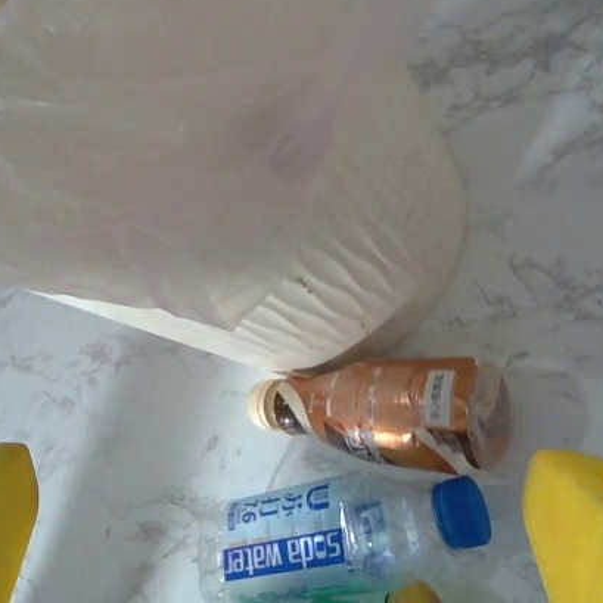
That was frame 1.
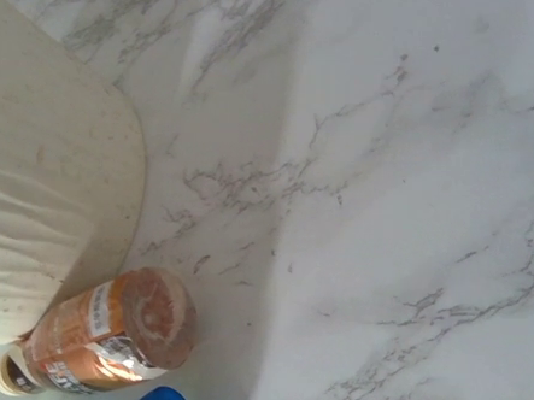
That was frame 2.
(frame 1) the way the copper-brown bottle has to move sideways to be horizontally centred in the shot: left.
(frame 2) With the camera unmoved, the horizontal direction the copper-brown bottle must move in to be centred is right.
